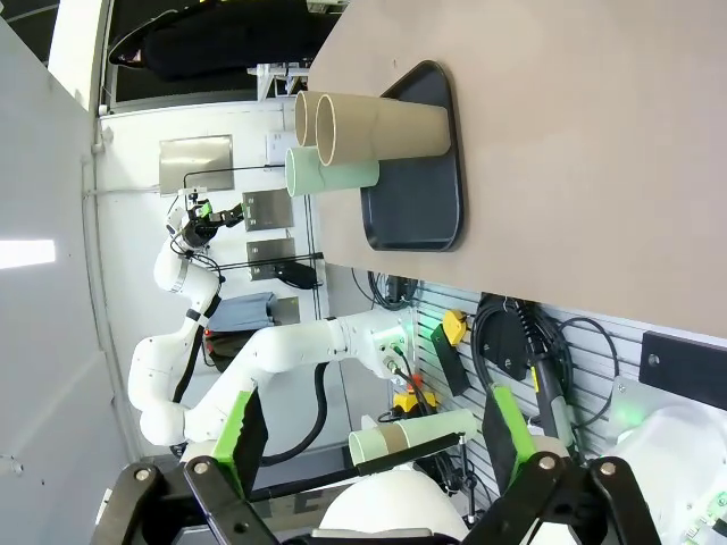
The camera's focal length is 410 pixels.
> How far does the camera sit from the point at (x=308, y=226)?
Around 4.4 metres.
> How much extra distance from the camera does the point at (x=92, y=240) have compared with the point at (x=357, y=74)?
Around 2.6 metres.
> Q: distance between the point at (x=133, y=284) and the point at (x=357, y=74)?
Around 3.8 metres.
> Not the pixel distance, the real one: how far is the point at (x=23, y=231) from the point at (x=308, y=226)?
Around 2.9 metres.
> Which one's nearer, the point at (x=542, y=231) or the point at (x=23, y=231)?
The point at (x=542, y=231).
> How far is the point at (x=133, y=284) from where the picture was taken?
Around 3.8 metres.
> From where this photo was taken, how far away is the point at (x=479, y=480)?
Around 0.7 metres.
> need distance the point at (x=479, y=480) to the point at (x=92, y=240)
Around 4.0 metres.
